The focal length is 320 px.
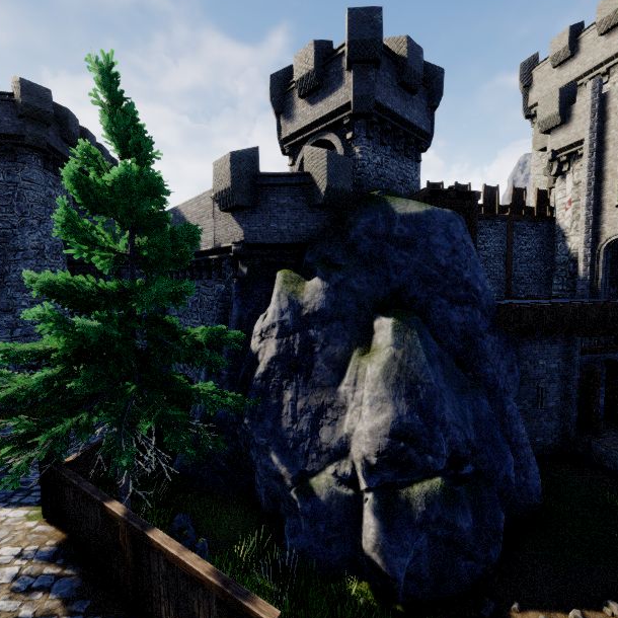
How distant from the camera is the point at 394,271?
1099cm

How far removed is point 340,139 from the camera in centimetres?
1417

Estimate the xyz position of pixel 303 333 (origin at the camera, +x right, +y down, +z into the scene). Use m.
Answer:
(-0.17, 0.76, 9.91)

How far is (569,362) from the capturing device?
12499 millimetres

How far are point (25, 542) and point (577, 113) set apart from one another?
27.2 meters

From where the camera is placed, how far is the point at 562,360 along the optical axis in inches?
492

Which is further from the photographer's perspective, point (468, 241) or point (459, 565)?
point (468, 241)

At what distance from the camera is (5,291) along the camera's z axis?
57.5 feet

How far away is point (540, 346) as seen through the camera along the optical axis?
40.1 feet

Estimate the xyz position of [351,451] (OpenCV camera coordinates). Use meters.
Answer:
(1.10, 3.73, 8.49)

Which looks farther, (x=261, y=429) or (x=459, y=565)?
(x=261, y=429)

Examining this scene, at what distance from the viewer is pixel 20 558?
5804mm

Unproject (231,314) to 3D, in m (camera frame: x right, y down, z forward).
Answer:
(-3.01, 0.22, 12.57)

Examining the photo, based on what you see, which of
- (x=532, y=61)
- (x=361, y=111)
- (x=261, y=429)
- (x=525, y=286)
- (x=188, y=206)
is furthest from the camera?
(x=532, y=61)

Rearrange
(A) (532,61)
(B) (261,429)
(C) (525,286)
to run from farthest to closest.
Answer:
(A) (532,61) > (C) (525,286) > (B) (261,429)

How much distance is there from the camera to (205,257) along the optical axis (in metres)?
14.7

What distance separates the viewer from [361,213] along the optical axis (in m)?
12.2

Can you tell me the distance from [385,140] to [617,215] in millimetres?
12380

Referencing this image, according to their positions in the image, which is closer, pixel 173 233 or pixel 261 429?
pixel 173 233

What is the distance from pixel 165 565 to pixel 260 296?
8.74 metres

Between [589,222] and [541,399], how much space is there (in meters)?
10.9

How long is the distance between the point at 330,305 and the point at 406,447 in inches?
175

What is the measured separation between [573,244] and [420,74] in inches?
498
